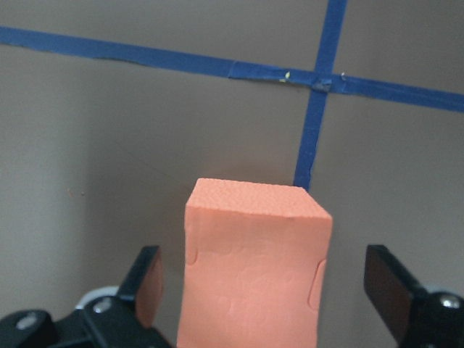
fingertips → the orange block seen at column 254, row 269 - 2.6 centimeters
